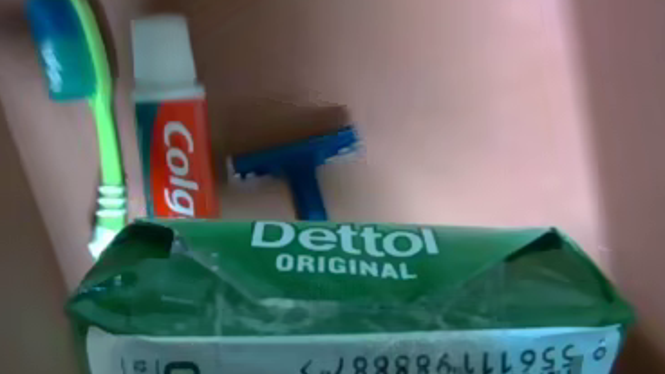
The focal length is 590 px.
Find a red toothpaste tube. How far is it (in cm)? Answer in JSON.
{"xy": [170, 93], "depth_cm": 16.3}
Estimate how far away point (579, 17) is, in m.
0.195
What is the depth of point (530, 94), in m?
0.200
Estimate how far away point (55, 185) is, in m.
0.185
